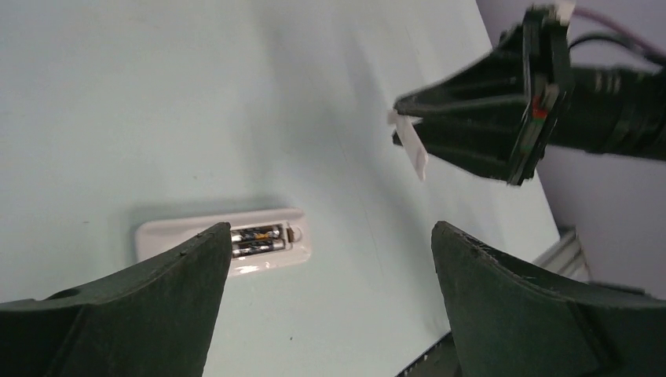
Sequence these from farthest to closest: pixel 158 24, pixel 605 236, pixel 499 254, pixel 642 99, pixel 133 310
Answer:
pixel 605 236, pixel 158 24, pixel 642 99, pixel 499 254, pixel 133 310

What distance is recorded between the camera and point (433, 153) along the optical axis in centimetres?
24.2

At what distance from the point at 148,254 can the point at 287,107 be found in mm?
185

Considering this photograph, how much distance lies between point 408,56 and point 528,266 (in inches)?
17.19

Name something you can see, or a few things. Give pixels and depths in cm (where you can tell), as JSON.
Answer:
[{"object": "remote control", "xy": [196, 228]}, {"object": "batteries", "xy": [257, 236], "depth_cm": 26.7}]

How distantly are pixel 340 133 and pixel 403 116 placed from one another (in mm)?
149

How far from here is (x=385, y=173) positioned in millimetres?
395

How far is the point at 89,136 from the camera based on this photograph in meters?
0.235

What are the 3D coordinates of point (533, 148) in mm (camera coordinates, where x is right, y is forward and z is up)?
(126, 214, 26)

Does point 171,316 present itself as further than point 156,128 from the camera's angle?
No

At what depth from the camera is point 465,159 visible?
0.775 feet

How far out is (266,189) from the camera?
30.3 centimetres

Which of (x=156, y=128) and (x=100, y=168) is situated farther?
(x=156, y=128)

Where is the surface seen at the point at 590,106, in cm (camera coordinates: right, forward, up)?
(15.9, 20.8, 5.1)

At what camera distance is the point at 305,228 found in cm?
29.4

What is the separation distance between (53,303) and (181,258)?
0.039 metres

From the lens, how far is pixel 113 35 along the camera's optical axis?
259 mm

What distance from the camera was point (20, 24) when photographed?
22.8cm
